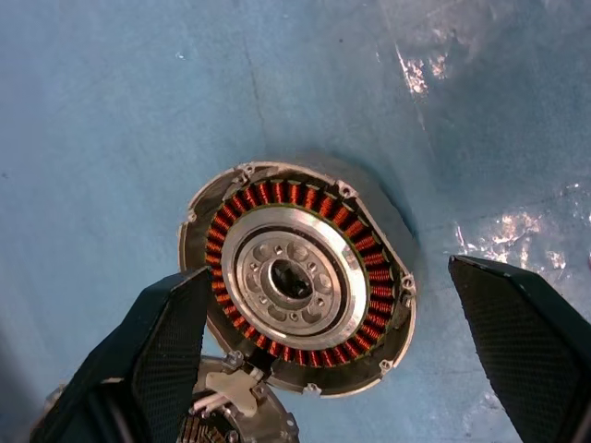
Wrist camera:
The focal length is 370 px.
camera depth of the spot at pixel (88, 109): 0.195 m
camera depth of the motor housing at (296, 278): 0.149 m
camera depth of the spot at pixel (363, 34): 0.124 m
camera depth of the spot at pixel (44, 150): 0.226 m
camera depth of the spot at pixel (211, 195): 0.153 m
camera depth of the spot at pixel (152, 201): 0.202 m
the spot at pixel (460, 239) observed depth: 0.137 m
